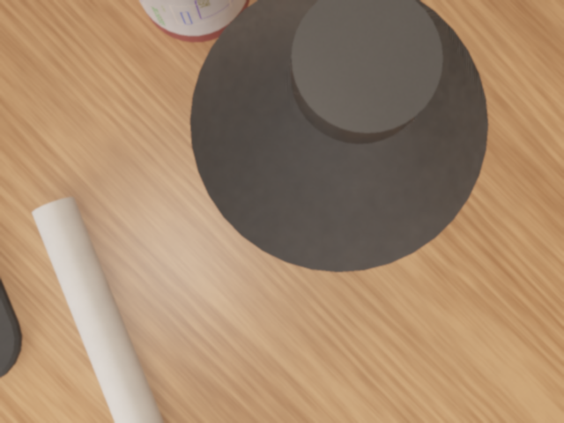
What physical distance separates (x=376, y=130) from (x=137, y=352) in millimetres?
337

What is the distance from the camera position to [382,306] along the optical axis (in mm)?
467

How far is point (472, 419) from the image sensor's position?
46.4 cm

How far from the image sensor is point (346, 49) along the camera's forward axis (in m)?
0.160

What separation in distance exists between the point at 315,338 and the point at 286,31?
0.960ft

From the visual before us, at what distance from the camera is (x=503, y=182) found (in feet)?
1.545

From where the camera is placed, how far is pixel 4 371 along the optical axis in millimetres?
456

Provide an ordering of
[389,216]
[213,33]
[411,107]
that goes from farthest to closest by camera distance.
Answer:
[213,33] > [389,216] > [411,107]

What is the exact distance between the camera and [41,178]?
0.471 m

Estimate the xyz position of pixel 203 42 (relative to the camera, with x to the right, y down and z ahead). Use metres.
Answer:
(-0.046, -0.099, 0.475)

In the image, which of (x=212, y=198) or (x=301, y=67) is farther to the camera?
(x=212, y=198)

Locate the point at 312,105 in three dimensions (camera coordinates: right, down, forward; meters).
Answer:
(0.006, -0.021, 0.160)

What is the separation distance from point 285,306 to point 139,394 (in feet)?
0.312

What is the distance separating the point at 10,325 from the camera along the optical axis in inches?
17.97

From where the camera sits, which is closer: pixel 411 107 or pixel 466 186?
pixel 411 107

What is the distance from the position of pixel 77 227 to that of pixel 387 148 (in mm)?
298

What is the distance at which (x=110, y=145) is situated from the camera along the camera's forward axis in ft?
1.549

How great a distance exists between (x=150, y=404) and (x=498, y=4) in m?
0.305

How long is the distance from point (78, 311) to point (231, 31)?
0.834ft

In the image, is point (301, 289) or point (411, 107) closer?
point (411, 107)

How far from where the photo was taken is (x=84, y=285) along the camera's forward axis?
1.451ft

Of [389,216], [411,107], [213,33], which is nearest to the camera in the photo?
[411,107]

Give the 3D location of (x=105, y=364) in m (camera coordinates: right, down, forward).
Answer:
(-0.096, 0.083, 0.440)
